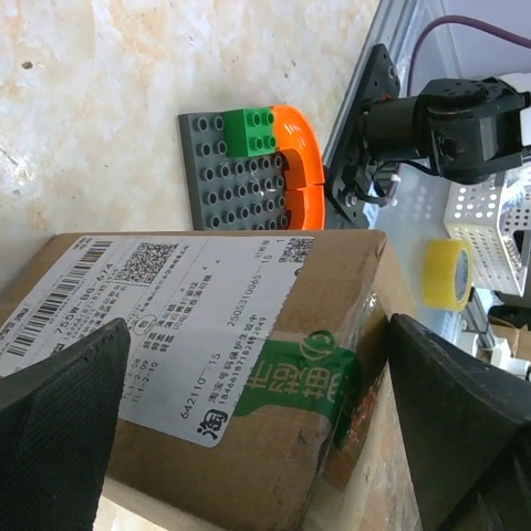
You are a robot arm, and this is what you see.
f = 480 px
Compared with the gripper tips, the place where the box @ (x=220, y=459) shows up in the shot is lower.
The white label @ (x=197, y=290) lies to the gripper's left.
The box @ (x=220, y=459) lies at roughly 12 cm from the camera.
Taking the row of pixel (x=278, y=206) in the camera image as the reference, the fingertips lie below it.
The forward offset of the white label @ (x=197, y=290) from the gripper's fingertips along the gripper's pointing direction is 2 cm.
